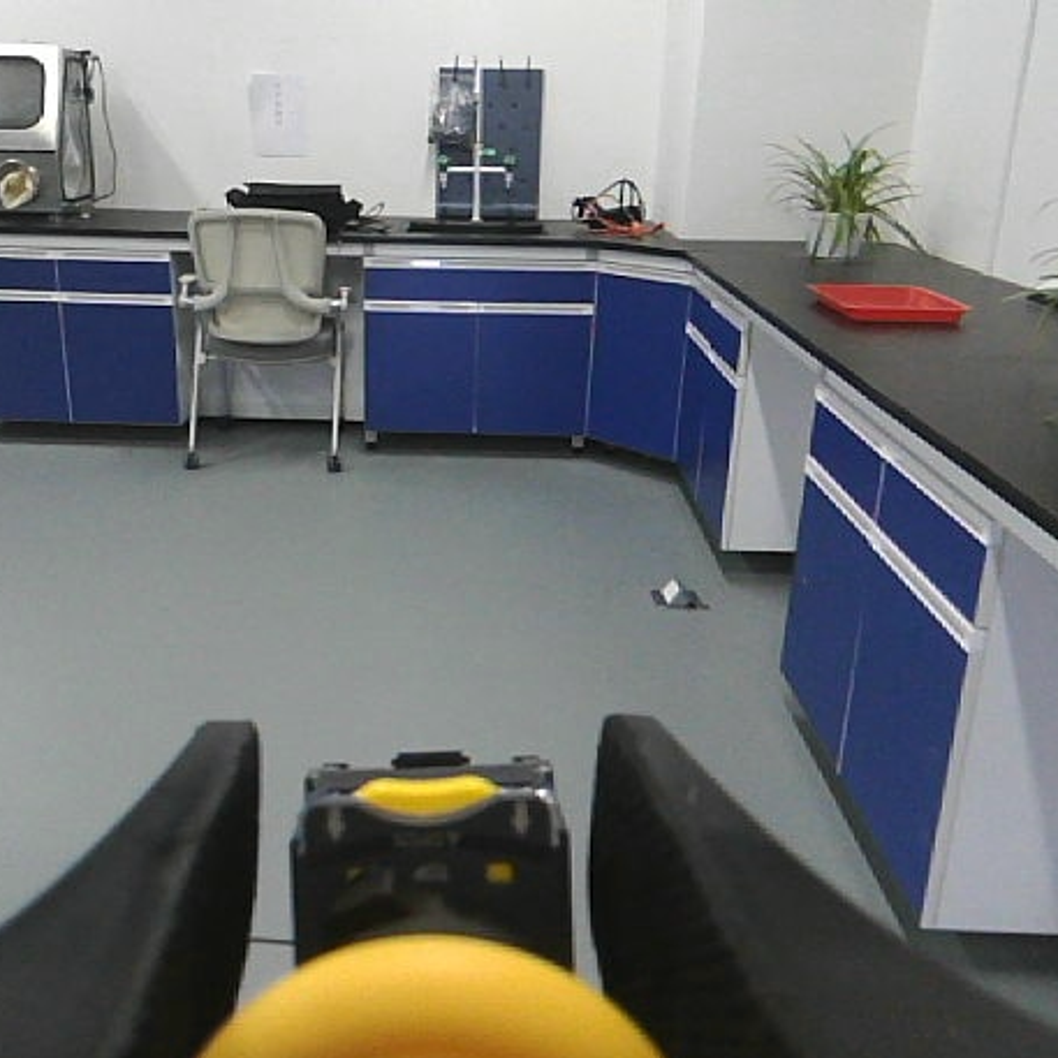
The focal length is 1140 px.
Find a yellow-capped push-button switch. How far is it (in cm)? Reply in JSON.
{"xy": [441, 797], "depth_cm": 10.8}
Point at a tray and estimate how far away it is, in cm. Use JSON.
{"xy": [862, 302], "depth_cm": 252.1}
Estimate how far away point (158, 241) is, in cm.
386.0
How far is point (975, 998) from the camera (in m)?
0.070
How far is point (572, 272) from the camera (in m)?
3.834
